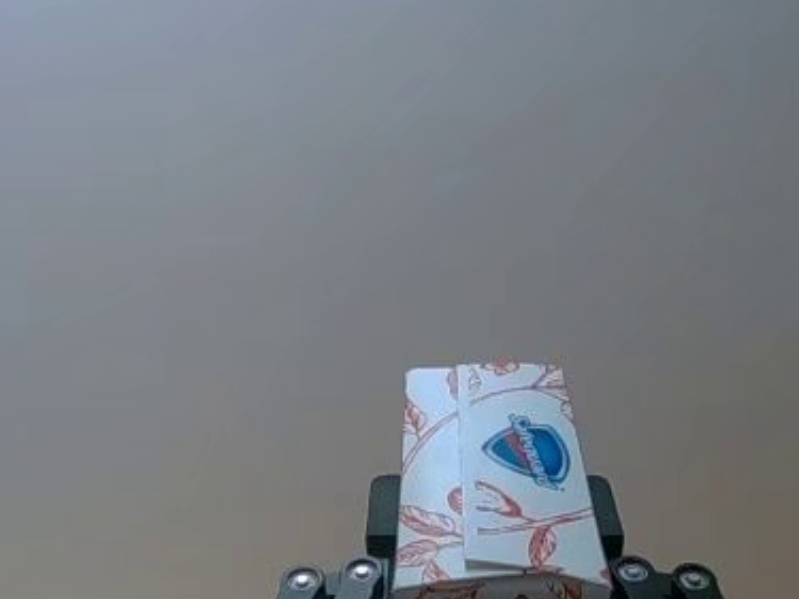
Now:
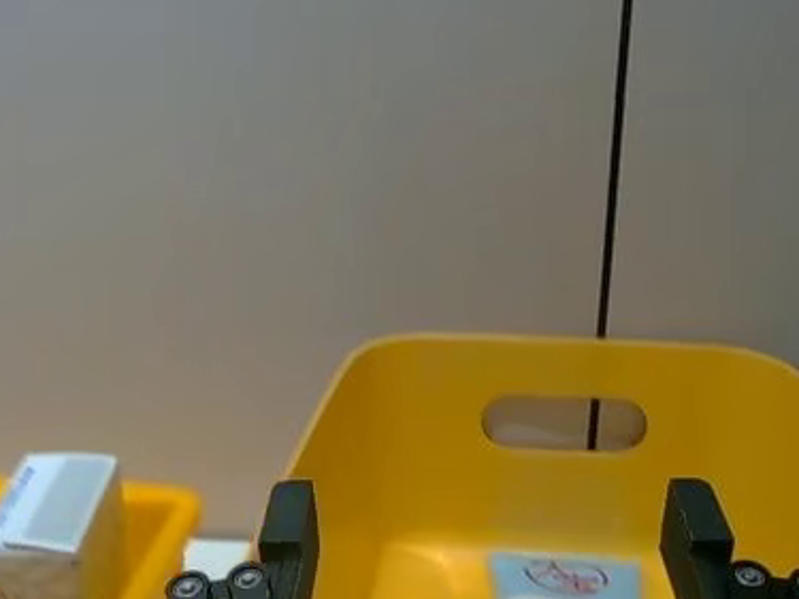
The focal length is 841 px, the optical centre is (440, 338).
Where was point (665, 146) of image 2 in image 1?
out of view
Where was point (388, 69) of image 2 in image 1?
[748, 421]
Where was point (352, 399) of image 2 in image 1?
out of view
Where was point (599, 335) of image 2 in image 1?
out of view
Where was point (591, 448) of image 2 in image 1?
out of view
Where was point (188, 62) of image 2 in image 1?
hidden
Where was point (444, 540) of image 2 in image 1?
out of view
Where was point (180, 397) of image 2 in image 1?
out of view
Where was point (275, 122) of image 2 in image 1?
[638, 468]
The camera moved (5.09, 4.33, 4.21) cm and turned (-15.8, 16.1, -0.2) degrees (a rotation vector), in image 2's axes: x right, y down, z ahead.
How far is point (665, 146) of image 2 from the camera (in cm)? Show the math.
Match in image 1: out of view, so can't triangulate
Estimated depth ≈ 36.2 cm
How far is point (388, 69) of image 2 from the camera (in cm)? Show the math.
Match in image 1: (748, 421)
Lens distortion: small
Corrected for the turn = (748, 421) rotated by (15.8, -16.1, 0.2) degrees = (500, 188)
Parallax in y = 188 - 69 = 119 px
Pixels from centre = 188 - 338 = -150 px
Depth = (focal length · move down - pixels from centre · move ahead) / parallax = (841 · 4.33 - (-150) · 4.21) / 119 = (3641.53 - (-631.5)) / 119 = 4273.03 / 119 = 35.9 cm
